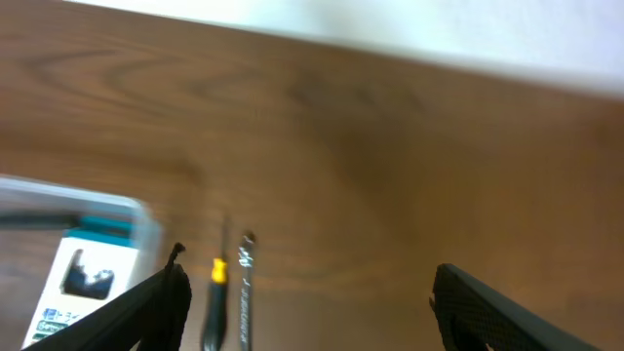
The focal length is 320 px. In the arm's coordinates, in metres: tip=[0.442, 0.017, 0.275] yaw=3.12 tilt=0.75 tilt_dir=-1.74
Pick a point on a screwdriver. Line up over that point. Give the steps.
Screwdriver: pixel (215, 327)
Where the gripper would land: (275, 280)
Gap right in the image ≈ -0.062 m
Gap up in the image ≈ -0.049 m
Image right, in the arm's axes = (cos(yaw), sin(yaw)) = (cos(3.12), sin(3.12)) = (-1.000, 0.022)
Image up, in the arm's axes = (-sin(yaw), cos(yaw)) = (-0.022, -1.000)
Move = gap right × image right + gap up × image up = -0.062 × (-1.000, 0.022) + (-0.049) × (-0.022, -1.000) = (0.063, 0.048) m
New position = tip + move = (0.442, 0.017) + (0.063, 0.048) = (0.505, 0.065) m
Distance to move = √(0.063² + 0.048²) = 0.079 m
Lined up already (within 0.02 m)? 0.079 ≥ 0.02, so no
